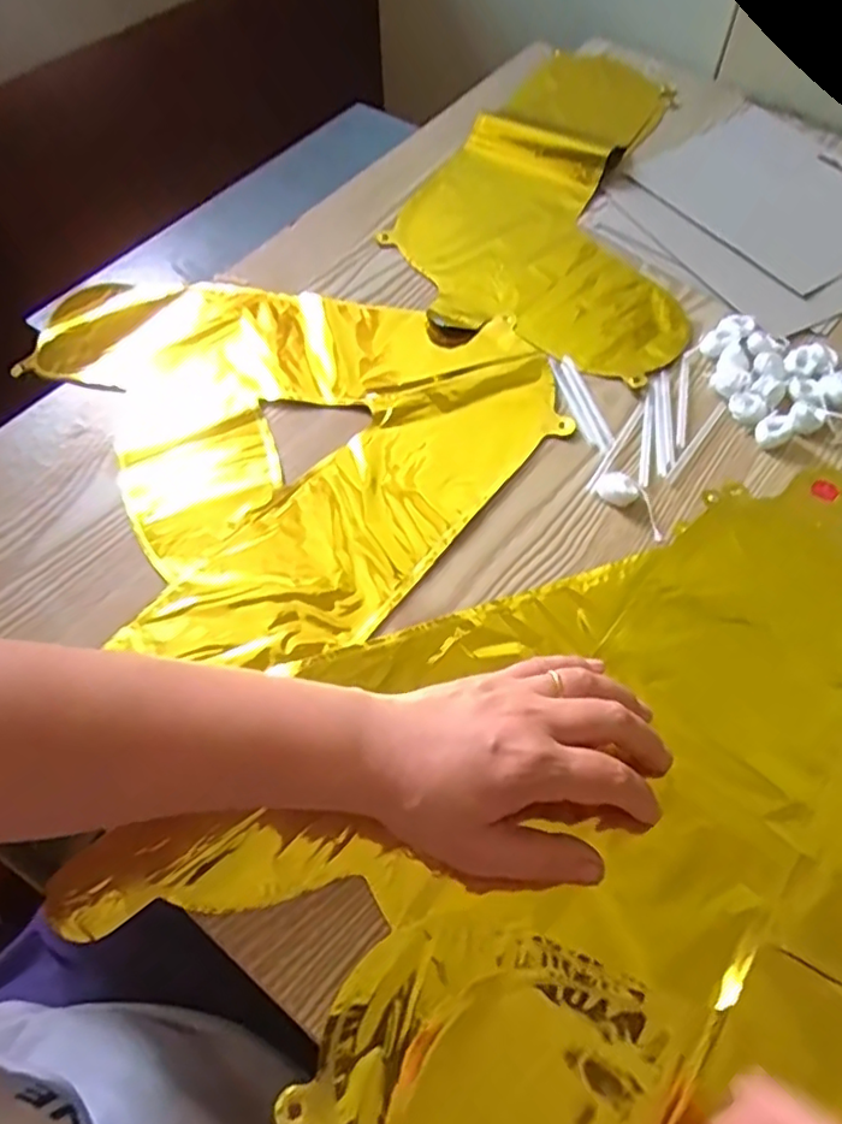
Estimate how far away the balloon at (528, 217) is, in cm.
59.2
